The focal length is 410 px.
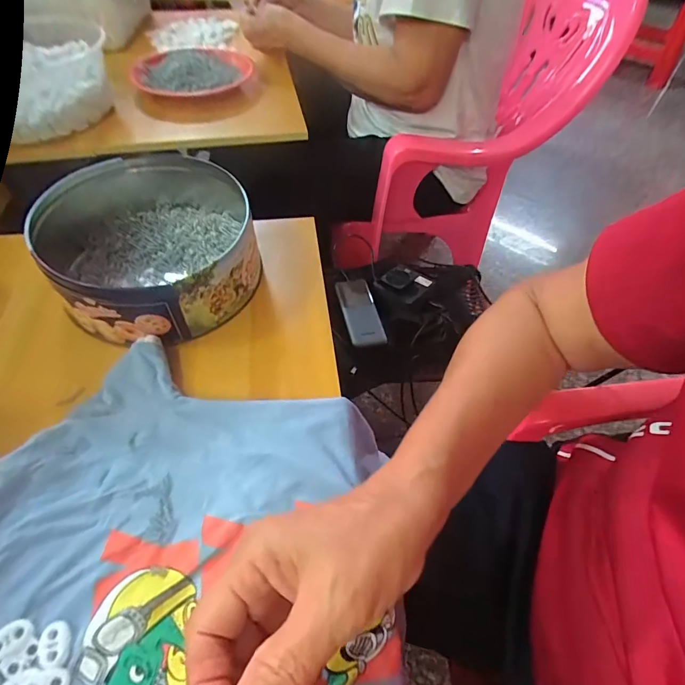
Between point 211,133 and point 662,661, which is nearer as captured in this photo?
point 662,661

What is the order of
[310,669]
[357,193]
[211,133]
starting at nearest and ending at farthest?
[310,669]
[211,133]
[357,193]

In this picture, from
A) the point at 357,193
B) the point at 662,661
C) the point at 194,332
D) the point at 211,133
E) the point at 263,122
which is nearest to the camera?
the point at 662,661

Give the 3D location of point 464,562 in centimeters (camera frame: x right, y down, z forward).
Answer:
(10.9, 19.6, 36.6)

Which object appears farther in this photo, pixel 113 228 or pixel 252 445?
pixel 113 228

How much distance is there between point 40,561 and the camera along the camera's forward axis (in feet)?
0.843

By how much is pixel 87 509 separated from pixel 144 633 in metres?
0.090

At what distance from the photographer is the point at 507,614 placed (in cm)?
35.3

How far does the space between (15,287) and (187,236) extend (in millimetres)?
162

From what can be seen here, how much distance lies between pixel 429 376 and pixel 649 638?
14.76 inches

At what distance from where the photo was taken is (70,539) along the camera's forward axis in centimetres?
26.6

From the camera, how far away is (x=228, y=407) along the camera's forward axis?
32.1 cm

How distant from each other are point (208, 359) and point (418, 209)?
1.930 ft

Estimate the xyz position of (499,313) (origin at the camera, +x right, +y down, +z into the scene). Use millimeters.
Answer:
(125, -23, 326)

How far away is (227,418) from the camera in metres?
0.315

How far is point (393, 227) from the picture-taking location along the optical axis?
86.3 cm

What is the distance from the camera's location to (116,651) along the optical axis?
233 mm

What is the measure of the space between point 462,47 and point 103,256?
2.155 feet

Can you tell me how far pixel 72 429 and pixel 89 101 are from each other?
516 mm

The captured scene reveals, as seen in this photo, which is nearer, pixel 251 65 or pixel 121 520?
pixel 121 520

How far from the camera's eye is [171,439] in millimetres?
307

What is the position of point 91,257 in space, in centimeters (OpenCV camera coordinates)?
(-25.6, -8.7, 41.7)

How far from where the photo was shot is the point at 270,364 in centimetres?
37.7
